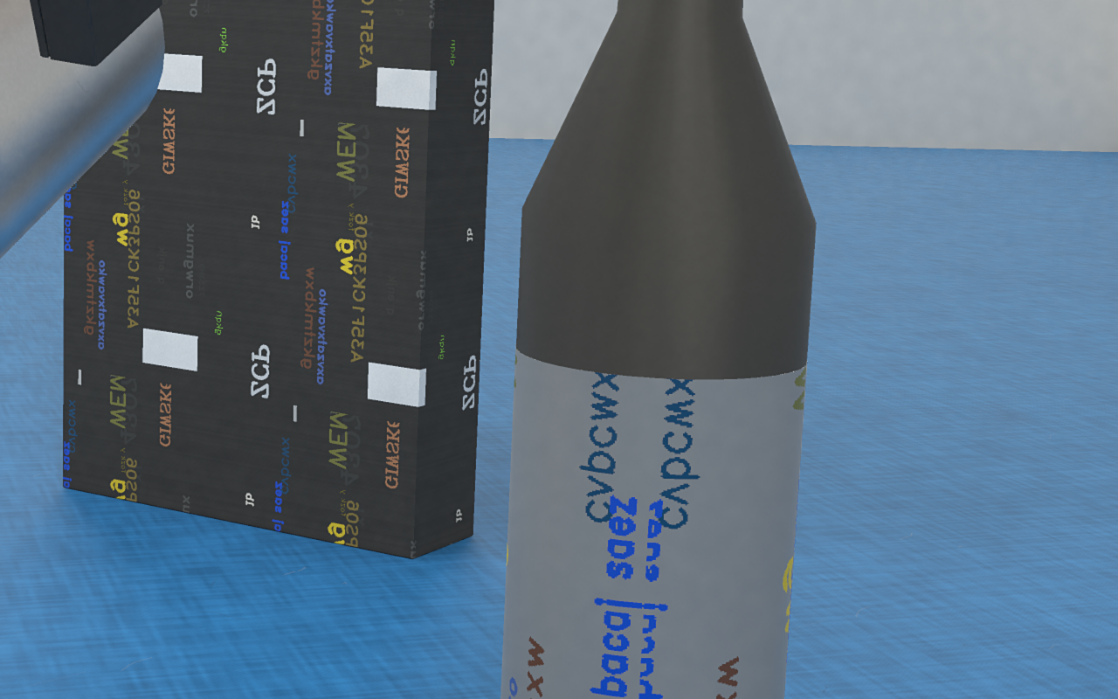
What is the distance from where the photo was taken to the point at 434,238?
0.84m

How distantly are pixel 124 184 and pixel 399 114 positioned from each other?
0.512 ft

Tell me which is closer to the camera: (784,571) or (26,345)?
(784,571)

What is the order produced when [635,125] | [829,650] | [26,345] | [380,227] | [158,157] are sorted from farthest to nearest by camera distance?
1. [26,345]
2. [158,157]
3. [380,227]
4. [829,650]
5. [635,125]

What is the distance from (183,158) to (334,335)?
4.35 inches

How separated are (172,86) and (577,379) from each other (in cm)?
45.7

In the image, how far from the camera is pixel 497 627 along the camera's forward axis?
767 millimetres

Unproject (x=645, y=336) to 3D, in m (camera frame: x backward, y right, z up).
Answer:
(-0.477, 0.021, 0.003)

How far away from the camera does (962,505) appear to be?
100.1cm

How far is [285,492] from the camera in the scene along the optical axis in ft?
2.90

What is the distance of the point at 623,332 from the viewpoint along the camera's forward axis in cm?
47.8

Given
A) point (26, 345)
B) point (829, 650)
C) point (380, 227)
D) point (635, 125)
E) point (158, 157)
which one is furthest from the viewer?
point (26, 345)

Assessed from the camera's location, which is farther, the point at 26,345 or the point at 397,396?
the point at 26,345

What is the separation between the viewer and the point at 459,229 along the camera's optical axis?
856 millimetres

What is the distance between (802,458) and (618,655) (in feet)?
2.01

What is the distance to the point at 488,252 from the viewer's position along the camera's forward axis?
1.96 m

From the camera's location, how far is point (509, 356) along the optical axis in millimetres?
1371

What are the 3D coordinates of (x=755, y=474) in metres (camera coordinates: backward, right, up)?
(-0.491, 0.049, -0.031)

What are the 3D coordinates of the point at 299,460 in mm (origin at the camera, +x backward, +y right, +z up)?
(-879, -116, -49)

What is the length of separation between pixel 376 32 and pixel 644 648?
41.1cm

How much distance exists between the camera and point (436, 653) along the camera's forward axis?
734 millimetres

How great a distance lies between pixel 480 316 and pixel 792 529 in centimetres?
38.6
